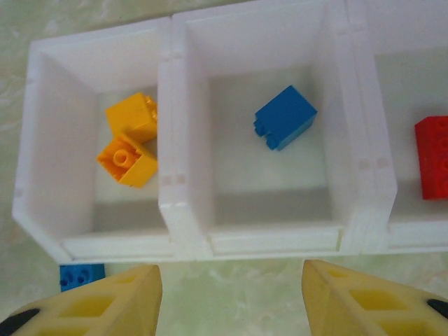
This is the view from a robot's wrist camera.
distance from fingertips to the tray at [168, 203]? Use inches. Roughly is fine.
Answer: ~4 inches
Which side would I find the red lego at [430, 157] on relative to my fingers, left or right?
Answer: right
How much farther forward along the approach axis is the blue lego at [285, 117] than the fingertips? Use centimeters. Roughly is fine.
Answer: ~15 centimeters
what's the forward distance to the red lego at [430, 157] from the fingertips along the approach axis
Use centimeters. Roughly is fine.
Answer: ~12 centimeters
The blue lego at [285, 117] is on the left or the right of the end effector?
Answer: right
